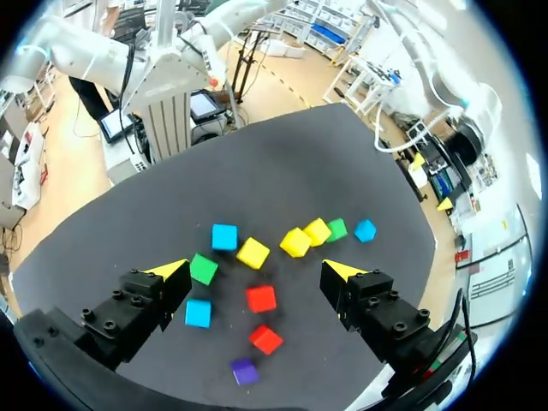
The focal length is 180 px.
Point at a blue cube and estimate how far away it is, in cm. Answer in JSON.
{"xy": [199, 310], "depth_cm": 17.7}
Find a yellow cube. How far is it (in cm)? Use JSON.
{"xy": [253, 253], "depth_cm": 22.7}
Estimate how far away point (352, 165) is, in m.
0.406
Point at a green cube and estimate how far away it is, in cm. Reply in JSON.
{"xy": [202, 267], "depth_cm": 20.0}
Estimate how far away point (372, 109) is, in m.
2.591
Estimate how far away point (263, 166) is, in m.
0.322
